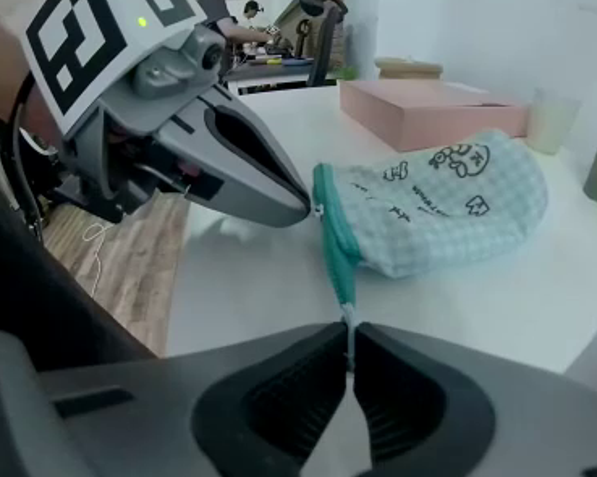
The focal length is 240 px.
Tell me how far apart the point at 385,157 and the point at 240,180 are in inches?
8.41

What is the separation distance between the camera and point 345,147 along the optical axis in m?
0.311

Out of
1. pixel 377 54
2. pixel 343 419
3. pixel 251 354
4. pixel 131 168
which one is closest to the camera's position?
pixel 251 354

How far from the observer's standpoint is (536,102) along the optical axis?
229 mm

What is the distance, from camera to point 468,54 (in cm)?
47.7

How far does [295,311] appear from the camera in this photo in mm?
150

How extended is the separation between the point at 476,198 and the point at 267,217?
154 mm

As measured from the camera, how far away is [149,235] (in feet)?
4.313

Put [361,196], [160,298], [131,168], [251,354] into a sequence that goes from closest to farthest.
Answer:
1. [251,354]
2. [131,168]
3. [361,196]
4. [160,298]

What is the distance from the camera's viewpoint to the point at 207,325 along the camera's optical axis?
150 millimetres

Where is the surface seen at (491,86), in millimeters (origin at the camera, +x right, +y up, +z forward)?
(511, 413, 449)

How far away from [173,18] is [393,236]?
0.598 feet

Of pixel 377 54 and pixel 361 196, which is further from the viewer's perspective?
pixel 377 54

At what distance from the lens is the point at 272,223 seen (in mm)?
166

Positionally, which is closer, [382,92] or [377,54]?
[382,92]

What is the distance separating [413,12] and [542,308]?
0.967 m

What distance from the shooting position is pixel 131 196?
0.155 m

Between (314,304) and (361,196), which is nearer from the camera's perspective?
(314,304)

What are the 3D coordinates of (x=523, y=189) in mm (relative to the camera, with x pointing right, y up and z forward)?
(153, 30, 121)

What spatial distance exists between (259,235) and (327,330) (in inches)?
4.55

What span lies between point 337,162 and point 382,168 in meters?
0.086

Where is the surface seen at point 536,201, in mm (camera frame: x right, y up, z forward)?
(162, 21, 117)

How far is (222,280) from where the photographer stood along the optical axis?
174mm
